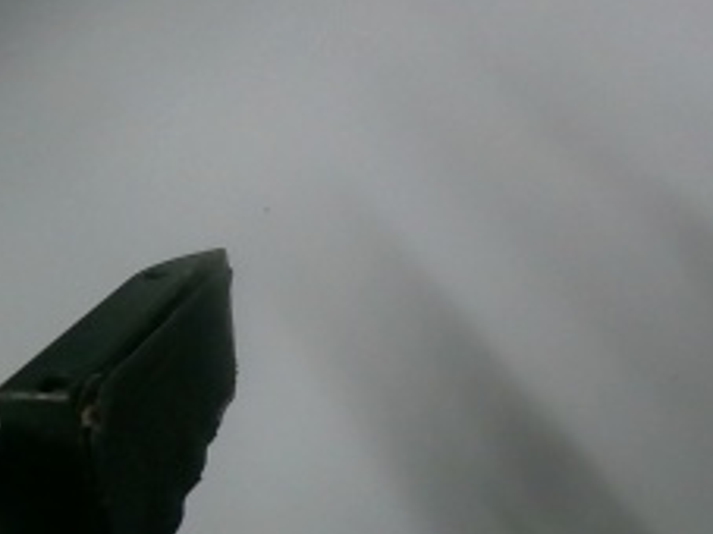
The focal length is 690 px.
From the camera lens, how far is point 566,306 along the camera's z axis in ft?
0.55

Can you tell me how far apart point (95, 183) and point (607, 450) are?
167mm

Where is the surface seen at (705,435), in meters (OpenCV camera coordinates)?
(0.080, 0.039, 0.148)

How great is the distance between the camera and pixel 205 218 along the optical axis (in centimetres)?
20.5

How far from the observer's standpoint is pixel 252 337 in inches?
7.36

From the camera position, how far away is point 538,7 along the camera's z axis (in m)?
0.20

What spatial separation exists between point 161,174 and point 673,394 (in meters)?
0.16

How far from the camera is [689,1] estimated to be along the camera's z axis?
0.625 feet

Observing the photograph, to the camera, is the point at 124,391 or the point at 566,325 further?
the point at 566,325

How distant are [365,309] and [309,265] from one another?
21mm

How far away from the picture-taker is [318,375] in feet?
0.59

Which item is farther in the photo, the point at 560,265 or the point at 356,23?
the point at 356,23

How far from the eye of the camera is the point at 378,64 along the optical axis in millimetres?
210

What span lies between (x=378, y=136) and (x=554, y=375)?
0.09m

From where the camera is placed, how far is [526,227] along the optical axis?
178mm

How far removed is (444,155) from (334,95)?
41mm

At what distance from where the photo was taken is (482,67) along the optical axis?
7.88 inches

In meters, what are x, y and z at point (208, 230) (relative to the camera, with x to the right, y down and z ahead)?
(-0.042, -0.011, 0.203)

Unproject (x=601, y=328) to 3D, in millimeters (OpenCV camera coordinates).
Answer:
(61, 15, 163)

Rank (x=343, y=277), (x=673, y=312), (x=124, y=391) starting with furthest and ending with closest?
(x=343, y=277)
(x=673, y=312)
(x=124, y=391)

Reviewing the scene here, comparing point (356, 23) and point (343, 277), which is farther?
point (356, 23)

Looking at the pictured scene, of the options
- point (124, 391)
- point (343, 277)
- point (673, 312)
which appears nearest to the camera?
point (124, 391)

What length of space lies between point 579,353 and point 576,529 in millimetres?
41
